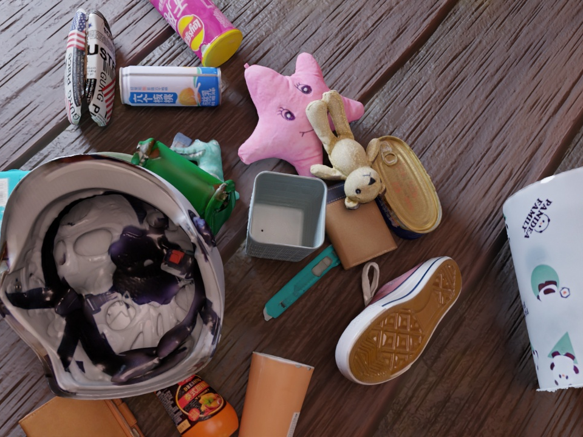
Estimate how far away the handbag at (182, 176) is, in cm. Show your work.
Edges: (141, 141), (228, 218)
Real size ≈ 14.0 cm
Size in the image = √((228 - 141)² + (218 - 141)²) = 116 px
Focal length ≈ 560 px
Depth = focal length · real size / size in the image = 560 · 14.0 / 116 = 67.6 cm
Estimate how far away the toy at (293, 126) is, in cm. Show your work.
Edges: (255, 107), (364, 107)
Real size ≈ 15.1 cm
Size in the image = 364 - 255 = 109 px
Depth = focal length · real size / size in the image = 560 · 15.1 / 109 = 77.6 cm
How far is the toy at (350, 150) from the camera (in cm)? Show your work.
Edges: (306, 107), (382, 193)
Real size ≈ 15.1 cm
Size in the image = √((382 - 306)² + (193 - 107)²) = 115 px
Depth = focal length · real size / size in the image = 560 · 15.1 / 115 = 73.5 cm
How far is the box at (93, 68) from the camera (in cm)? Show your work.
Edges: (82, 8), (76, 125)
Real size ≈ 15.6 cm
Size in the image = √((82 - 76)² + (125 - 8)²) = 117 px
Depth = focal length · real size / size in the image = 560 · 15.6 / 117 = 74.7 cm
